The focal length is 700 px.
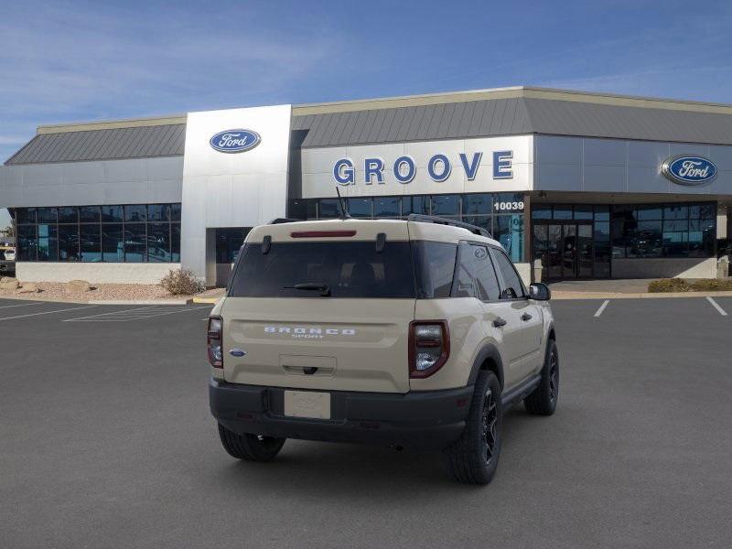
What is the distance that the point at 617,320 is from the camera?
1595 cm

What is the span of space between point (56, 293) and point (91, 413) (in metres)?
23.4

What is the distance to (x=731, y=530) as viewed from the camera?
4.00 metres

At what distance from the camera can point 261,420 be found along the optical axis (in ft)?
15.1

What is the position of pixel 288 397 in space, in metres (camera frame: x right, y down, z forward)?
(-0.50, 0.80, 4.57)

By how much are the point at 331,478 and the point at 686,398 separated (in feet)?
14.8

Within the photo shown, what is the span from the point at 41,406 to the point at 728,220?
35777 mm

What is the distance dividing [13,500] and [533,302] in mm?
4541

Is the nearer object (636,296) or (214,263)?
(636,296)

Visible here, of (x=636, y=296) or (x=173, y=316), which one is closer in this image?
(x=173, y=316)

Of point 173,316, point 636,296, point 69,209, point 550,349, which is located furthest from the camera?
point 69,209

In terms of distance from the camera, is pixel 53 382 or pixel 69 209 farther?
pixel 69 209

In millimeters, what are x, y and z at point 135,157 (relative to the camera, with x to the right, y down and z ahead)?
(-10210, -5176, 31172)

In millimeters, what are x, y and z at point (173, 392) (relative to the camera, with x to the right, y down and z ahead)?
(-2242, 1369, 8180)

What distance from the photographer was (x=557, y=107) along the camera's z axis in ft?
89.1

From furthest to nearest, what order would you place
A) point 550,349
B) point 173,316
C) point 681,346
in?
point 173,316, point 681,346, point 550,349

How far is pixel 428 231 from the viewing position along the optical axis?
475cm

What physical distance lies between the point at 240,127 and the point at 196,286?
6.75 meters

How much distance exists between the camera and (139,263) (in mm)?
31547

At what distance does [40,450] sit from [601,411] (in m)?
5.22

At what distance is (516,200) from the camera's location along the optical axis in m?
26.5

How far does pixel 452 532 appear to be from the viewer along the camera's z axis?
4.03 metres

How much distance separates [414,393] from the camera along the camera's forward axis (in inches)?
172
